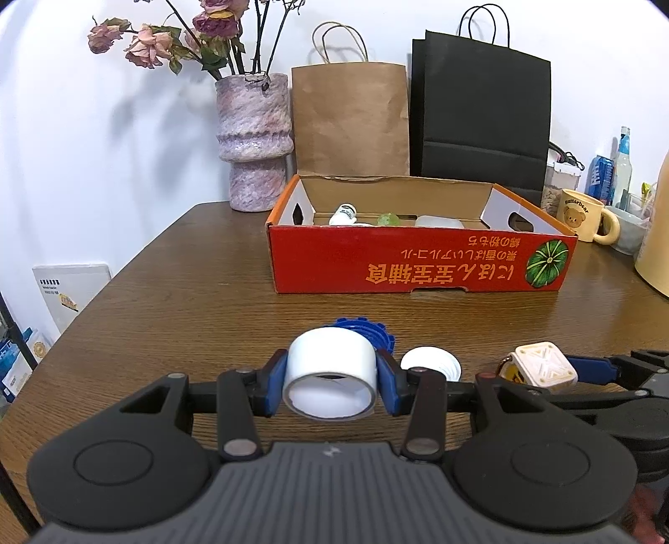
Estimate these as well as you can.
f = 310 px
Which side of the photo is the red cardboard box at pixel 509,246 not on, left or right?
left
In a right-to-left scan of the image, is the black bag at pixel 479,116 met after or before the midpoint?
before
